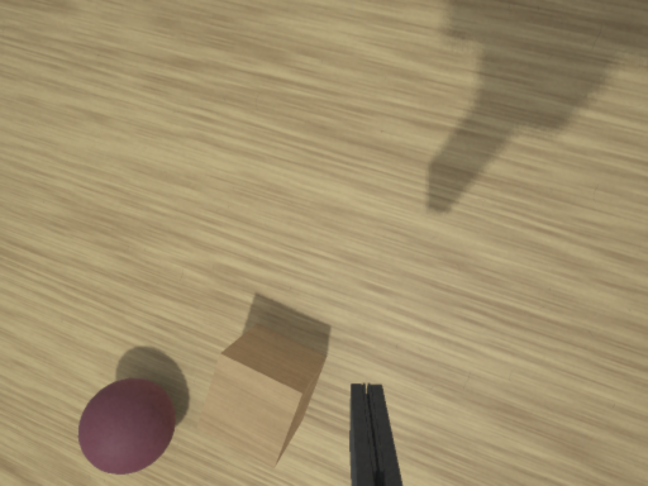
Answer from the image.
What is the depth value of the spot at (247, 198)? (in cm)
27.7
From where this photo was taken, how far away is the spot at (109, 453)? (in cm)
26.6
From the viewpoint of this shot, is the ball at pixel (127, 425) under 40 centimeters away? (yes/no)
yes
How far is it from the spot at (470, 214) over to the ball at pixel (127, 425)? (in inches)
9.0
